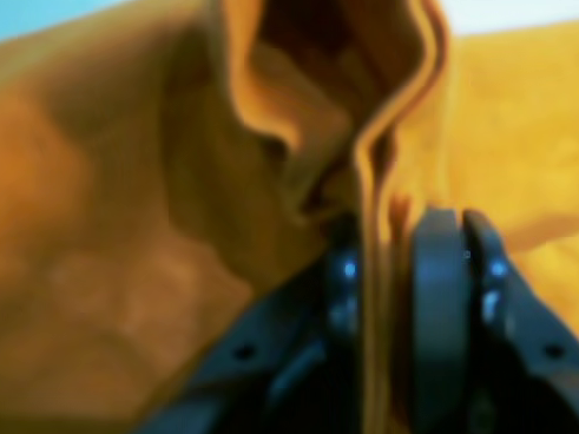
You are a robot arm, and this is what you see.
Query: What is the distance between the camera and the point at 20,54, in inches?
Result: 6 in.
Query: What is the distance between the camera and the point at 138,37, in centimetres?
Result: 15 cm or so.
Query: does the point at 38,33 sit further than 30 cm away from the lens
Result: Nope.
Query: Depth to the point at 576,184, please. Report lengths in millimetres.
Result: Maybe 180 mm.
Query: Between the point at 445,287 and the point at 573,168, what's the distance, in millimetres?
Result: 109 mm
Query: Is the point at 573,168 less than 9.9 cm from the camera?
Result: Nope.
